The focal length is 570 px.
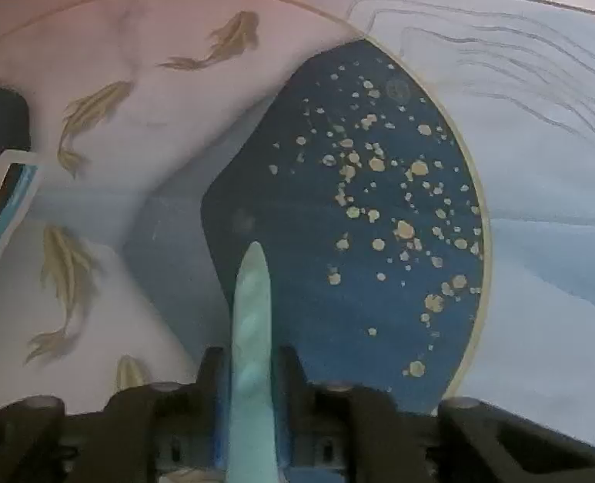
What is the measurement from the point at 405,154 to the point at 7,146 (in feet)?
0.519

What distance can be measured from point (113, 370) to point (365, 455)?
115 mm

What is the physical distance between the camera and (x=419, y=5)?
265 mm

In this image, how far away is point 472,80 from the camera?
0.794 feet

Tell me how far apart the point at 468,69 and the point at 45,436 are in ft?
0.760

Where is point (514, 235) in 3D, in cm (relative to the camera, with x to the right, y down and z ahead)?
(8.1, -0.2, 20.4)

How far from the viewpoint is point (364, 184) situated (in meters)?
0.210

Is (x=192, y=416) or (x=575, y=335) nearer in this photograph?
(x=192, y=416)

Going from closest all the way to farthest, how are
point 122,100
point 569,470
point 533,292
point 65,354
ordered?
point 569,470
point 65,354
point 533,292
point 122,100

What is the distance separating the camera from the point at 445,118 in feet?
0.754

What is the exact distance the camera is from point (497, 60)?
0.824 ft

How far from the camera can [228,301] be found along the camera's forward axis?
183 millimetres

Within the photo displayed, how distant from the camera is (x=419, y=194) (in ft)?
0.687

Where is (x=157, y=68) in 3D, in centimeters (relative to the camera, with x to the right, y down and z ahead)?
(-5.9, -7.4, 23.1)

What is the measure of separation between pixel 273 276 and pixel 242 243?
0.64 inches

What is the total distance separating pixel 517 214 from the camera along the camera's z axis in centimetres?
20.9

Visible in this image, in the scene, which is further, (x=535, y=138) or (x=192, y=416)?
(x=535, y=138)

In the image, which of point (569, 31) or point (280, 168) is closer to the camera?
point (280, 168)

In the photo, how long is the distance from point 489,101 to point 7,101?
0.209 metres

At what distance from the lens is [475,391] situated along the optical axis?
0.572 ft

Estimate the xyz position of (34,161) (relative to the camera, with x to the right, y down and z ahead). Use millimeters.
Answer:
(-86, -26, 172)

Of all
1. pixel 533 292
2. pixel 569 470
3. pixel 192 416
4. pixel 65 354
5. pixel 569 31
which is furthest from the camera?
pixel 569 31

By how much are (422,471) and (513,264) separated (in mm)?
144
